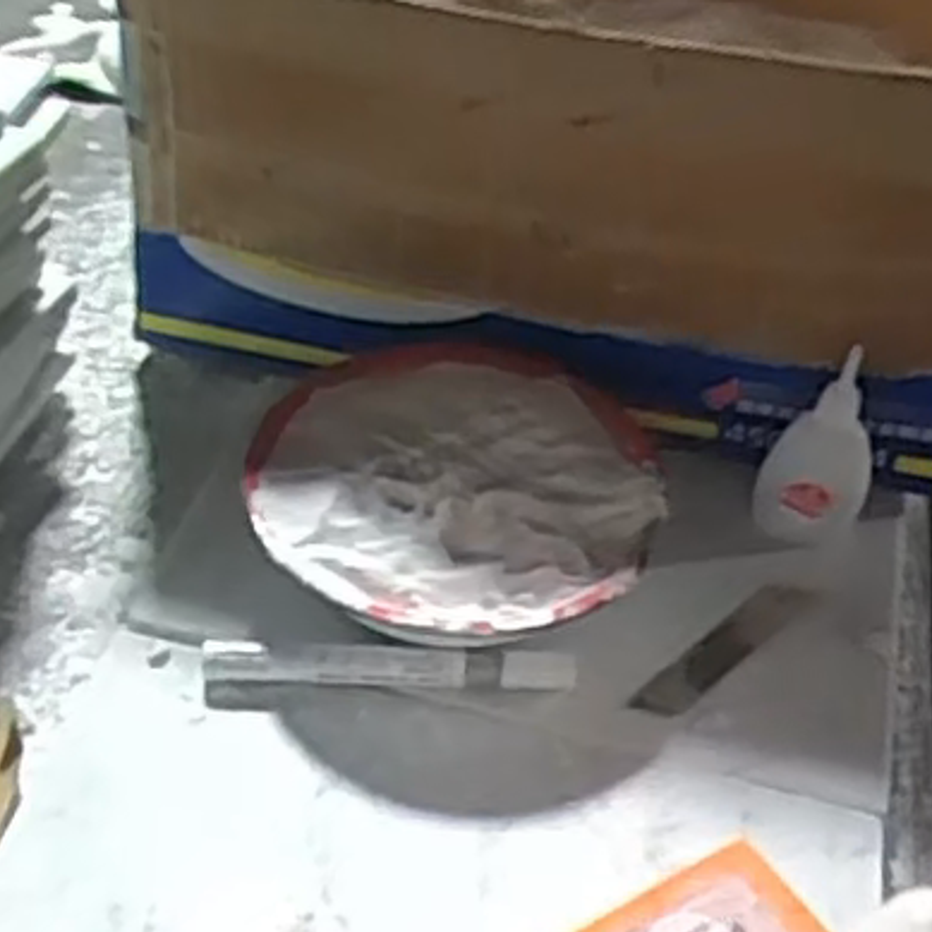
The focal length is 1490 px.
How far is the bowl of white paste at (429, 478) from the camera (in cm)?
62.5
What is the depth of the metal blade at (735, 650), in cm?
61.3
